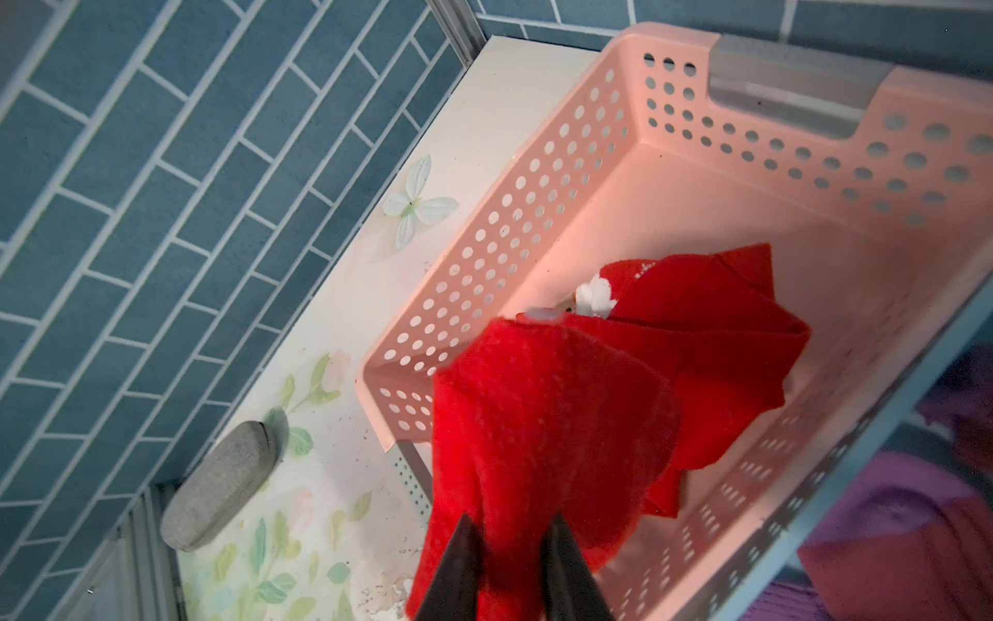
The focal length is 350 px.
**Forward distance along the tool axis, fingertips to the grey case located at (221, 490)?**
About 18.6cm.

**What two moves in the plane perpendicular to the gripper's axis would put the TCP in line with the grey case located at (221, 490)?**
Left: 29.3cm and down: 22.0cm.

